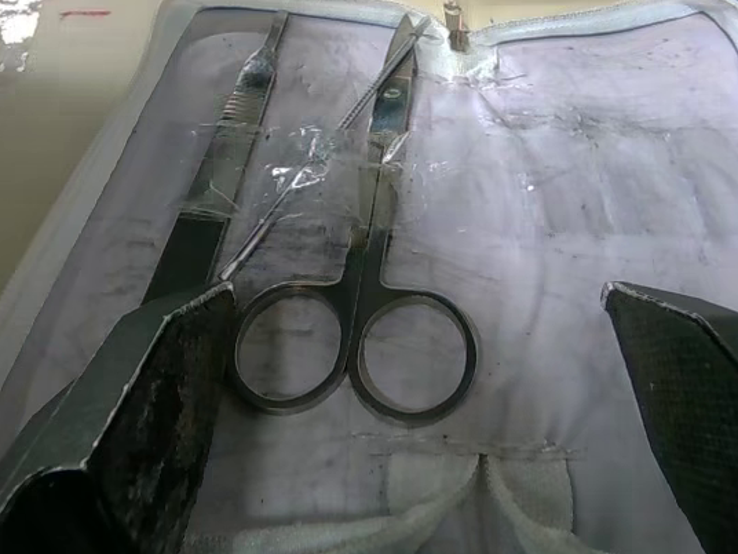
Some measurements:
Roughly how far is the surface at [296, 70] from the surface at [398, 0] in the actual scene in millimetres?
52
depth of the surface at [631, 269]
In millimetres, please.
109
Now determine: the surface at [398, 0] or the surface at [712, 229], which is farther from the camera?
surface at [398, 0]
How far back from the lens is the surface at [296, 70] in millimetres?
145
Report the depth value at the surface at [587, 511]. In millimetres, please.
83
